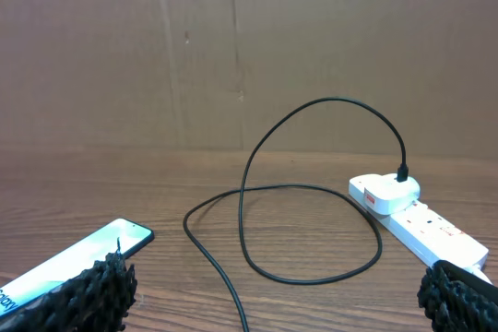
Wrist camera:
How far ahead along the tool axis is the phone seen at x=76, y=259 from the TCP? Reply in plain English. The approach depth from the fingertips to the phone seen at x=76, y=259 is about 20 cm.
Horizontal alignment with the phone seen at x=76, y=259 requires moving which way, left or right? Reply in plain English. The phone seen at x=76, y=259 is positioned to the gripper's left.
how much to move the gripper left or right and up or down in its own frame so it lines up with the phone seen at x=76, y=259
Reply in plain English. To line the gripper up with the phone seen at x=76, y=259 in its own frame, it should move 25 cm left and 18 cm down.
